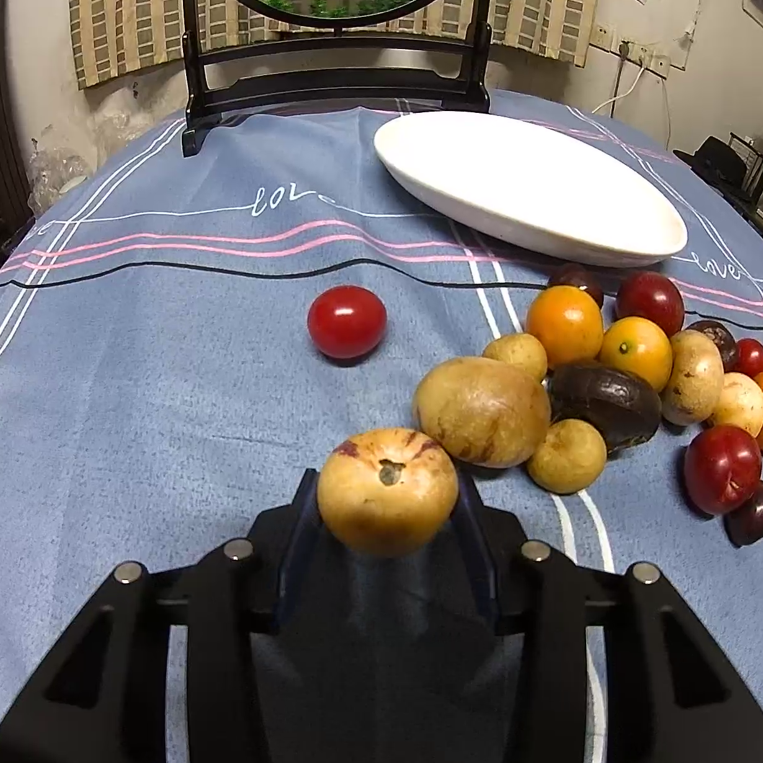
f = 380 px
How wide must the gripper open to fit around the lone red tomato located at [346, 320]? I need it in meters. About 0.032 m.
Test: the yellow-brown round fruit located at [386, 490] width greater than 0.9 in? yes
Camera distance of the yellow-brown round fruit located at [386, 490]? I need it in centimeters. I'd estimate 9.8 cm.
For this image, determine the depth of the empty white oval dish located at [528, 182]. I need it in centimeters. I'd say 27.1 cm.
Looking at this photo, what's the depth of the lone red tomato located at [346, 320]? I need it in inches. Estimated at 5.7 in.
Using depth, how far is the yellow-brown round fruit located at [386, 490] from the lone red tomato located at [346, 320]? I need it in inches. roughly 2.8 in
